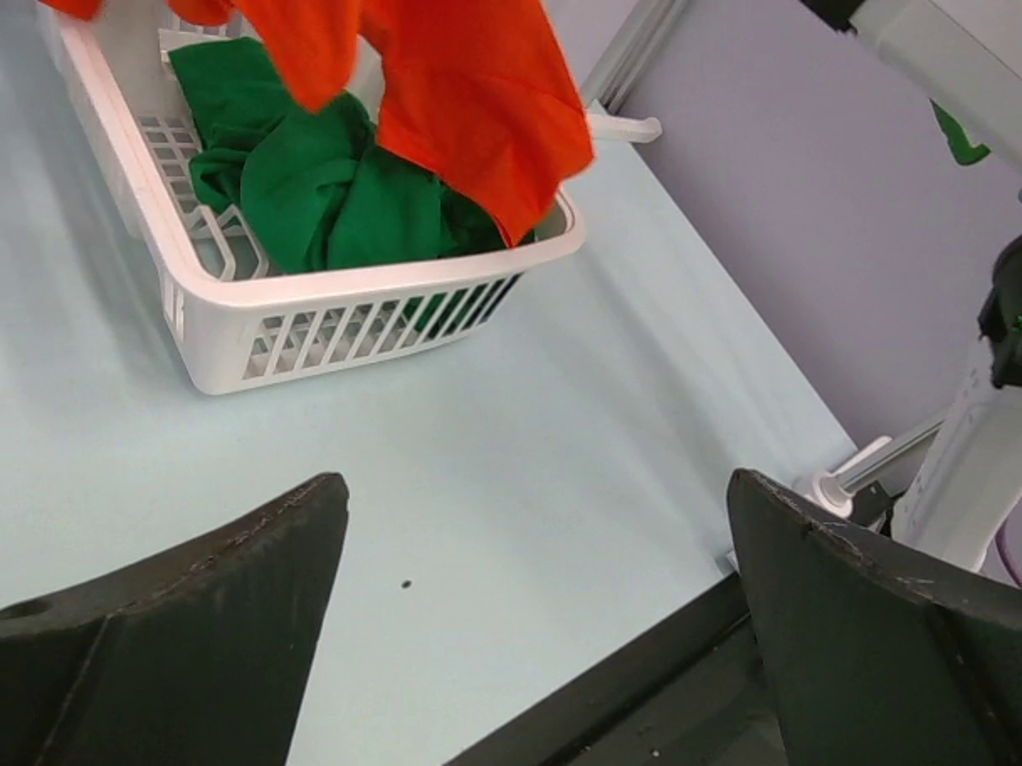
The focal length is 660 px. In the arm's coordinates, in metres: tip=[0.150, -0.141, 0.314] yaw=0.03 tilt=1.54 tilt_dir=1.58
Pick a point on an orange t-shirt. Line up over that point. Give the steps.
Orange t-shirt: at (479, 108)
Where the gripper would land: (287, 736)
Offset right in the image ≈ 0.008 m
Offset up in the image ≈ 0.343 m
Image right, in the arm's axes = (cos(yaw), sin(yaw)) = (cos(0.03), sin(0.03)) = (1.000, 0.030)
Image up, in the arm's axes = (-sin(yaw), cos(yaw)) = (-0.030, 1.000)
Move = offset right × image right + offset up × image up = 0.008 × (1.000, 0.030) + 0.343 × (-0.030, 1.000) = (-0.002, 0.343) m
New position = tip + move = (0.150, -0.141) + (-0.002, 0.343) = (0.148, 0.202) m
Length of the move = √((-0.002)² + 0.343²) = 0.343 m
Lined up already (within 0.02 m)? 0.343 ≥ 0.02, so no
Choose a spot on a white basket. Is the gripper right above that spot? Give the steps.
White basket: at (252, 326)
Where the gripper would land: (287, 736)
Offset right in the image ≈ -0.082 m
Offset up in the image ≈ 0.192 m
Image right, in the arm's axes = (cos(yaw), sin(yaw)) = (cos(0.03), sin(0.03)) = (1.000, 0.030)
Image up, in the arm's axes = (-sin(yaw), cos(yaw)) = (-0.030, 1.000)
Move = offset right × image right + offset up × image up = -0.082 × (1.000, 0.030) + 0.192 × (-0.030, 1.000) = (-0.088, 0.190) m
New position = tip + move = (0.150, -0.141) + (-0.088, 0.190) = (0.062, 0.049) m
Length of the move = √((-0.088)² + 0.190²) = 0.209 m
Lined up (within 0.02 m)? 0.209 ≥ 0.02, so no
